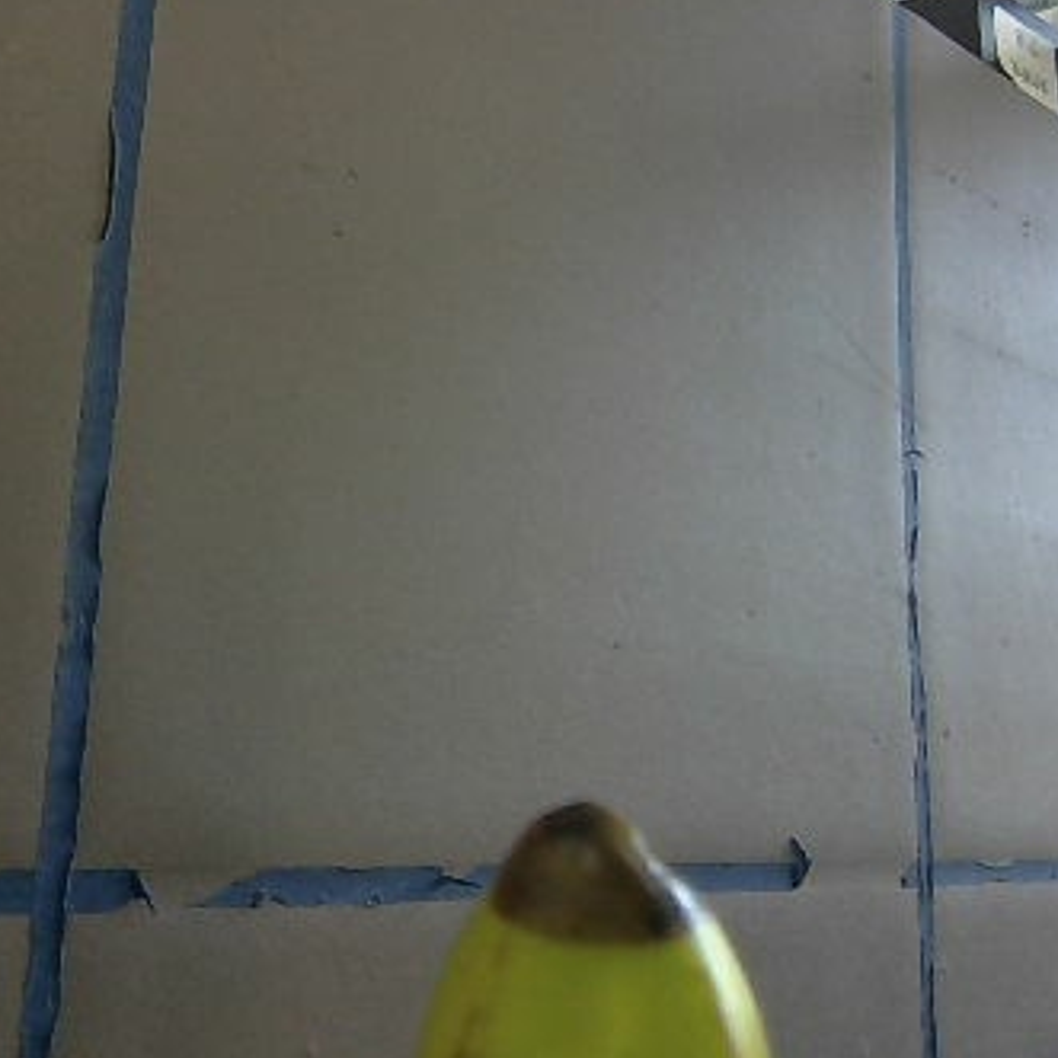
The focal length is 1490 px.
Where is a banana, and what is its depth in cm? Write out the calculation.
Pixel: (592, 1005)
Opposite edges: (445, 968), (739, 968)
Size in pixels = 739 − 445 = 294 px
True size ≈ 4.3 cm
Depth = focal length × true size ÷ size in pixels = 1490 × 4.3 ÷ 294 = 21.8 cm
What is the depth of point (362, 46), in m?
0.47
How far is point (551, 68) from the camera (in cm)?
52.8
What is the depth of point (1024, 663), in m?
0.70
